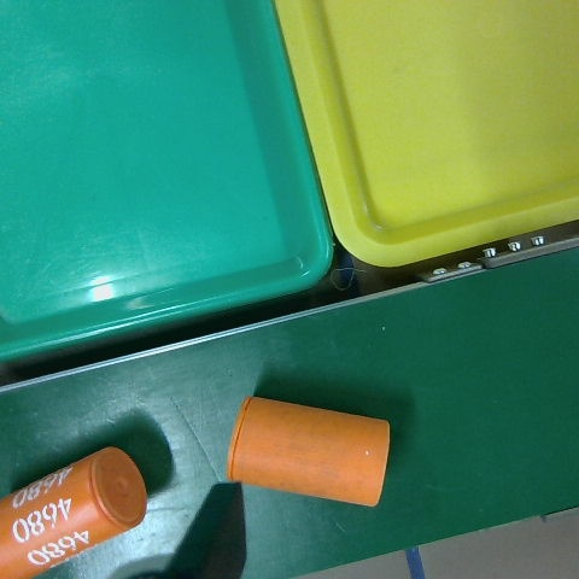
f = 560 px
Operator: The orange cylinder at (72, 509): does the gripper go up or down in its camera picture to point straight at it?
Robot: down
Operator: hmm, the orange cylinder at (72, 509)... left of my hand or right?
Robot: left
Operator: What advance is still needed to bring the fingertips level with the orange cylinder at (72, 509), in centimetres?
Robot: 12.1 cm
